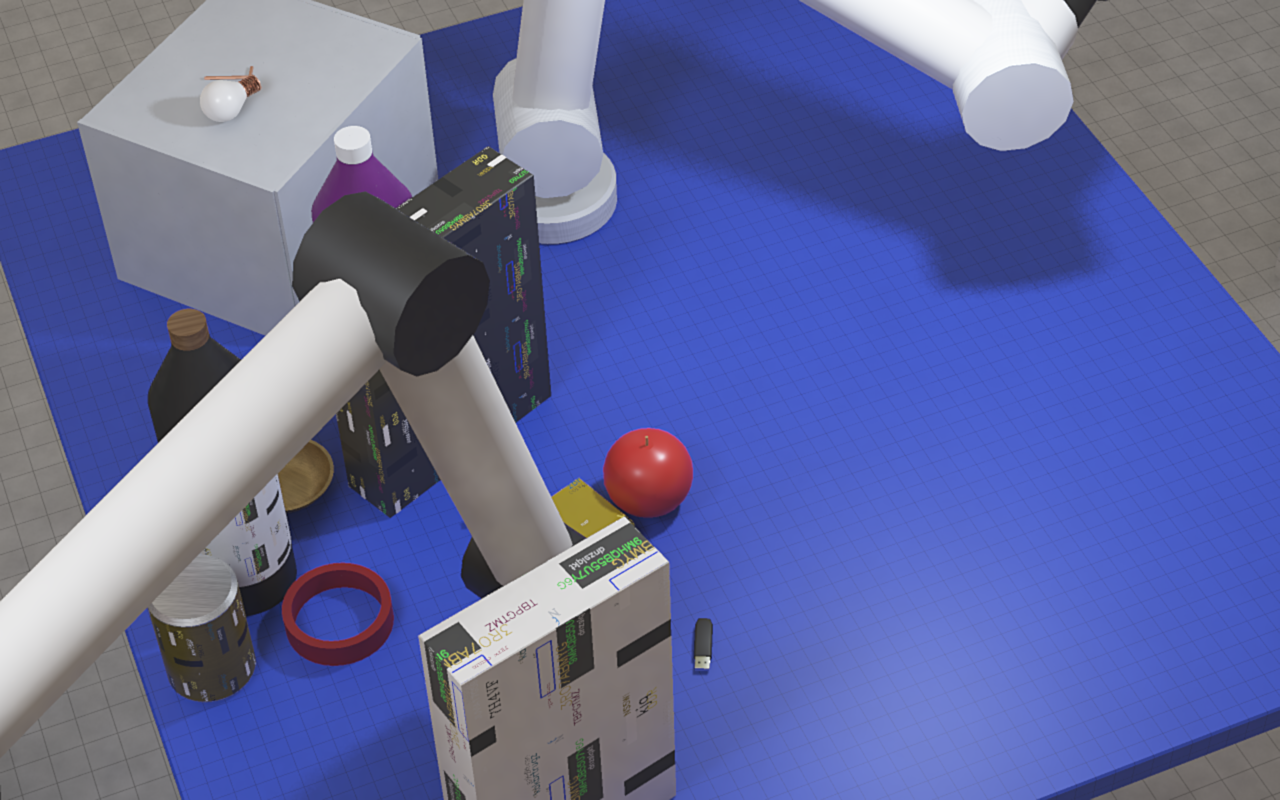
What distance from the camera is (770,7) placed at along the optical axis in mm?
2594

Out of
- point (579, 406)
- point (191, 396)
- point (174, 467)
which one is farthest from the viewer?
point (579, 406)

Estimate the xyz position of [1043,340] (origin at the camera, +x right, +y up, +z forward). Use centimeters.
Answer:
(37.8, 5.6, 223.6)

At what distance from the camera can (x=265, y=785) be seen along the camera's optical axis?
191.9 cm

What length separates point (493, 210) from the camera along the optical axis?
1.99 metres

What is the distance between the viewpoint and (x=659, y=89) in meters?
2.50

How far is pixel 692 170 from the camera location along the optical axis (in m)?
2.42

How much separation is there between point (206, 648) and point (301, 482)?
25.2cm

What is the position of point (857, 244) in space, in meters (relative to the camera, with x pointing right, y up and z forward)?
(0.213, 0.152, 2.333)

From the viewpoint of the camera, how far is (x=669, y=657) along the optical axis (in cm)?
176.7

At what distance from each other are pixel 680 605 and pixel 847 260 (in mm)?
454

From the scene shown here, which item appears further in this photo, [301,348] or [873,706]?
[873,706]

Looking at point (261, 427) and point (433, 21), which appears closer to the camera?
point (261, 427)

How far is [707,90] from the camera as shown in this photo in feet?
8.20

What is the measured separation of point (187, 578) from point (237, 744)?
143 millimetres

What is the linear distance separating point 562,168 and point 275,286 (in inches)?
11.74

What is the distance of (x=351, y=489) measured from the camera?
2133mm
